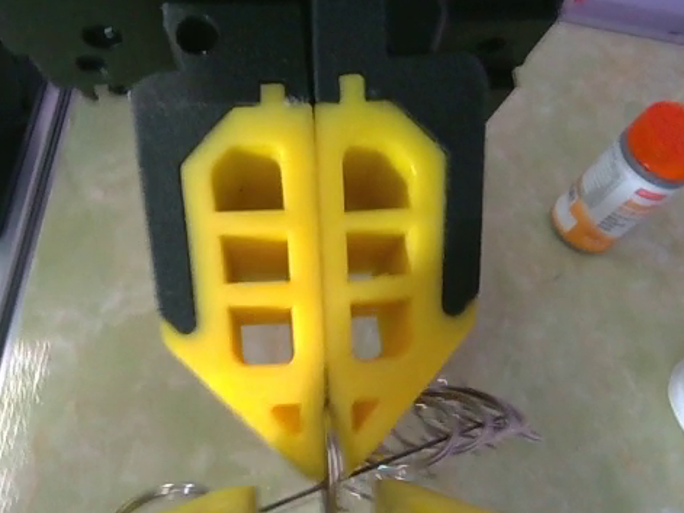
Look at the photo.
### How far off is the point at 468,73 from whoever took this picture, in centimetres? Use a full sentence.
In this image, the depth of the point at 468,73 is roughly 8 cm.

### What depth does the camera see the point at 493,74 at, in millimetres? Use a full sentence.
The point at 493,74 appears at a camera distance of 127 mm.

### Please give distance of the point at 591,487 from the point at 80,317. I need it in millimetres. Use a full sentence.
The direct distance between the point at 591,487 and the point at 80,317 works out to 324 mm.

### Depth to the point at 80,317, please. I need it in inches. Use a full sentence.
In camera coordinates, the point at 80,317 has a depth of 13 in.

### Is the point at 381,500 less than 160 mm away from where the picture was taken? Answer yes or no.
Yes

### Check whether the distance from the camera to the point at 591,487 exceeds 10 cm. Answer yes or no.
Yes

